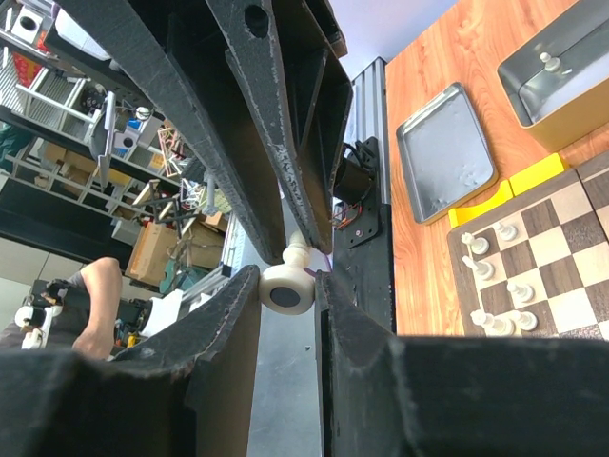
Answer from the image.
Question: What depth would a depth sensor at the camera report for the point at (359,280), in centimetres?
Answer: 60.0 centimeters

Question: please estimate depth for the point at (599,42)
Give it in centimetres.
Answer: 42.4 centimeters

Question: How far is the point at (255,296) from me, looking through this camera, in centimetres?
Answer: 12.9 centimeters

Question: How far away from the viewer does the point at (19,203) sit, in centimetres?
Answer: 391.0 centimeters

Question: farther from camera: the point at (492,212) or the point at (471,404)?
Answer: the point at (492,212)

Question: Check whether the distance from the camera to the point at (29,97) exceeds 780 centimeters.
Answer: no

